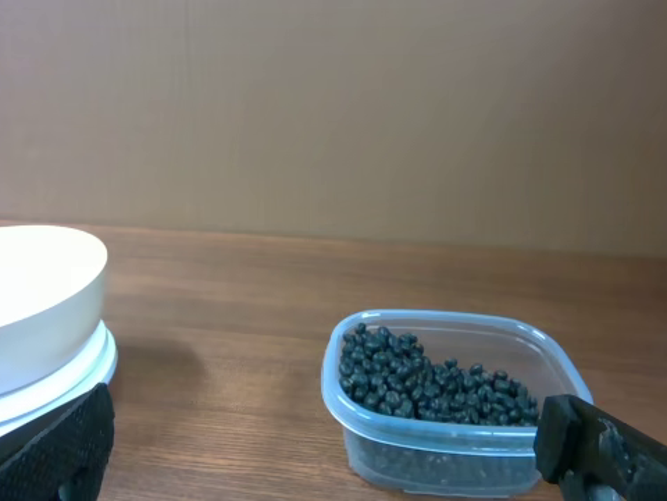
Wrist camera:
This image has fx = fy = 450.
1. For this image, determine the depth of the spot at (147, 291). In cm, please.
49.2 centimeters
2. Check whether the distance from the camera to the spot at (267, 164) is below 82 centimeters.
yes
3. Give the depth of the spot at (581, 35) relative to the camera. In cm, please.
51.0 centimeters
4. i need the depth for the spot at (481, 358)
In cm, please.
33.7 centimeters
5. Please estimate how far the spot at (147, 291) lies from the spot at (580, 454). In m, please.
0.478 meters
